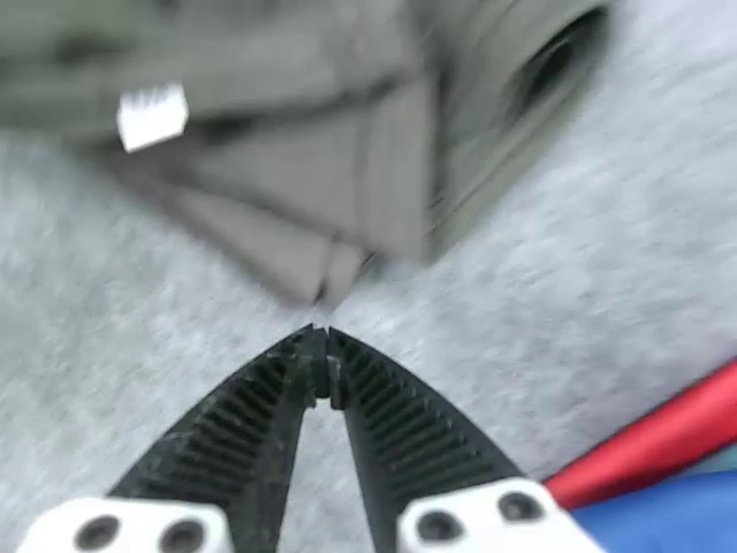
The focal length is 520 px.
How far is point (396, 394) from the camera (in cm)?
10.9
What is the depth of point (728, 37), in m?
0.18
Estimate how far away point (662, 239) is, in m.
0.20
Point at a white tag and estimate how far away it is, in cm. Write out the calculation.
Location: (152, 115)
Opposite edges: (118, 125), (187, 109)
Span in the image = sqrt((187 - 118)^2 + (125 - 109)^2) = 71 px
Physical span: about 2.2 cm
Depth = focal length * physical span / span in the image = 520 * 2.2 / 71 = 16.1 cm
